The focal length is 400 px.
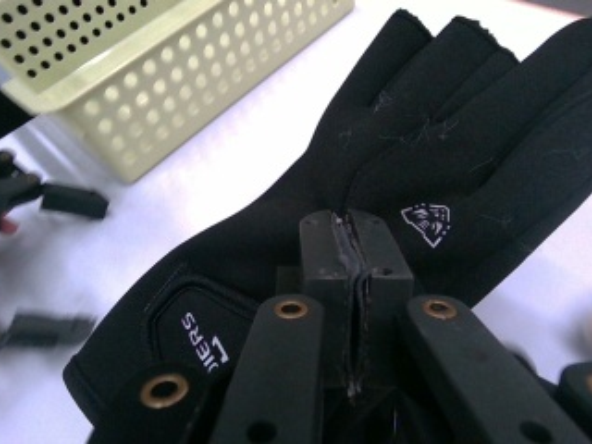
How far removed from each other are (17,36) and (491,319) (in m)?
0.422

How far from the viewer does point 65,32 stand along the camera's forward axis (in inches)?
14.41

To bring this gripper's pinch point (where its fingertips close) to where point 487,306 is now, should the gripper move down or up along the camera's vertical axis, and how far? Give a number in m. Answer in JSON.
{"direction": "down", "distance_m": 0.038}

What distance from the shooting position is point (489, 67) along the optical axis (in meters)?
0.135

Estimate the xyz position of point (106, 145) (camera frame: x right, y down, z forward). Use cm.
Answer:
(-12.7, -5.1, 27.1)

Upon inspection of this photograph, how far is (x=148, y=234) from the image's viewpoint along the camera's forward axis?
0.906ft

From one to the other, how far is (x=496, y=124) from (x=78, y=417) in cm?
24.2

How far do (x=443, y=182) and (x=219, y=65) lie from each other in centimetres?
23.7

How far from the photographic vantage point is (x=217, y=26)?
28.4 cm

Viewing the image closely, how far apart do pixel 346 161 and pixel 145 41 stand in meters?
0.352

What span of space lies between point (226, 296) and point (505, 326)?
15.9cm

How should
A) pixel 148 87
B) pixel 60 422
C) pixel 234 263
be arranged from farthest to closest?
pixel 148 87
pixel 60 422
pixel 234 263

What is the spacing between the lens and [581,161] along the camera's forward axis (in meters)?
0.100

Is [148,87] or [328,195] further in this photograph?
[148,87]

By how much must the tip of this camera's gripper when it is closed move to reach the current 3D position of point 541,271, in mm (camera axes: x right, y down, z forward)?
(121, 20, 100)

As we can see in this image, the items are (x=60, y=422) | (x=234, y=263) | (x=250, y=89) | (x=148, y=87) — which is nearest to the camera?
(x=234, y=263)

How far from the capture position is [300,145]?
295 mm

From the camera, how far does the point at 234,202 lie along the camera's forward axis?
277 mm

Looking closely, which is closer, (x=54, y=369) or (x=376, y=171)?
(x=376, y=171)

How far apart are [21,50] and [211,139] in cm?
19.3

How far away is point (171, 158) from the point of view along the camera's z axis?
31.3cm

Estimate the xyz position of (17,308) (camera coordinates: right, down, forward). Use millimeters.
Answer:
(-180, 56, 262)

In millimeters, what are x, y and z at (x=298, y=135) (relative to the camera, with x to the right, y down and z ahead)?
(2, -64, 300)

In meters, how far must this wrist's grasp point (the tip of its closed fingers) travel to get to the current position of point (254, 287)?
0.026

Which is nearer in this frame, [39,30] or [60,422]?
[60,422]

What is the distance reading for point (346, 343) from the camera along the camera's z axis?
0.080 metres

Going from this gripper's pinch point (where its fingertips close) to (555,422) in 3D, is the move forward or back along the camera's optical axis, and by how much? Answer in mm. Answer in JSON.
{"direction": "back", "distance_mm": 67}
